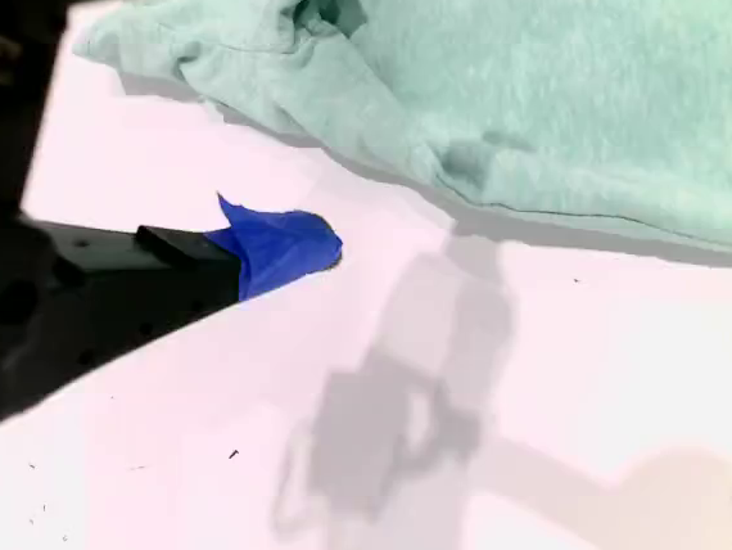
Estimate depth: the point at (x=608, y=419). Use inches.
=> approximately 5.4 inches
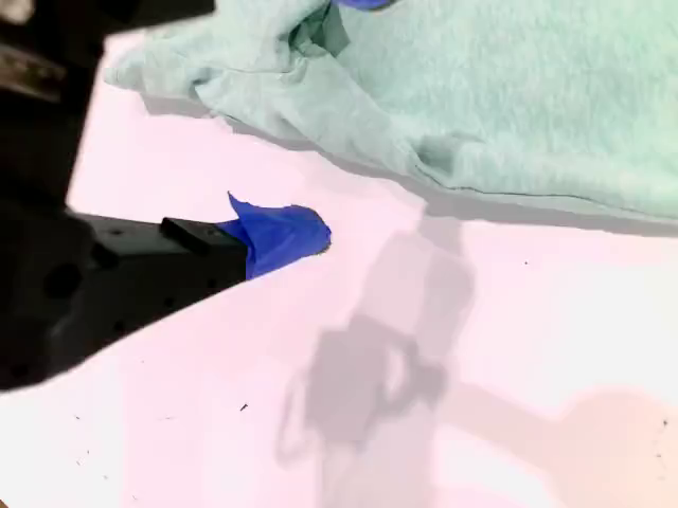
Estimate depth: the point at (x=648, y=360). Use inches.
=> approximately 4.9 inches
